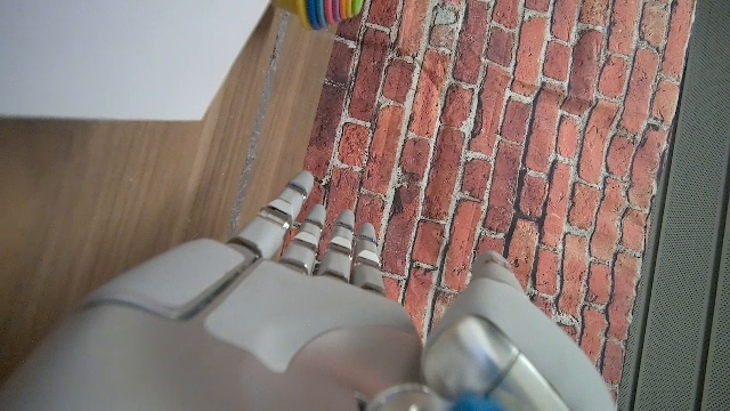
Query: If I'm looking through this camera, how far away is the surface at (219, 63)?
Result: about 8.7 centimeters
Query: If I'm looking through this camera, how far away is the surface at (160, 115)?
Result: about 7.9 centimeters
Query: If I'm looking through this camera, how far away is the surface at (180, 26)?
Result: about 6.7 centimeters
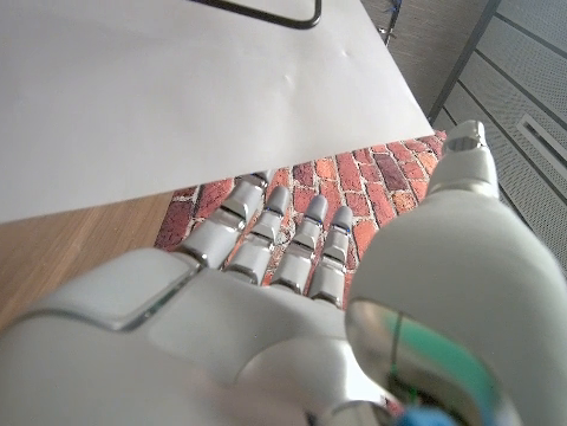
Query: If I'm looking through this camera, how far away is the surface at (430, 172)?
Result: about 76.0 centimeters
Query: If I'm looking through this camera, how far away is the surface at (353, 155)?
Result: about 80.2 centimeters
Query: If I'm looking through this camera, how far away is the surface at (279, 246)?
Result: about 53.7 centimeters
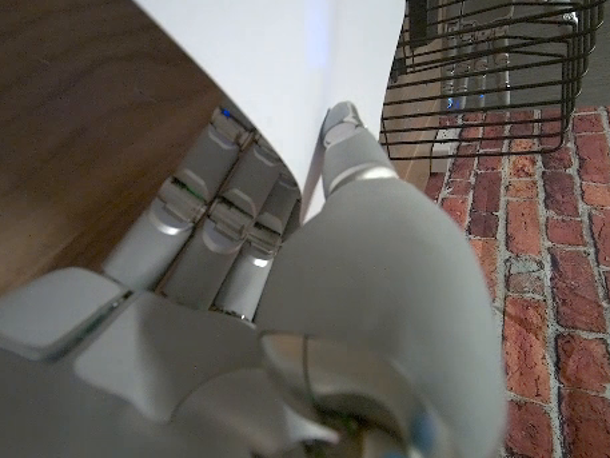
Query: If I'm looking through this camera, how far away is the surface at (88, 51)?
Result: about 12.4 centimeters
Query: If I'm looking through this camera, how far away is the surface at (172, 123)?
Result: about 16.3 centimeters
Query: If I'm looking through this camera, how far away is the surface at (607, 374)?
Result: about 48.9 centimeters
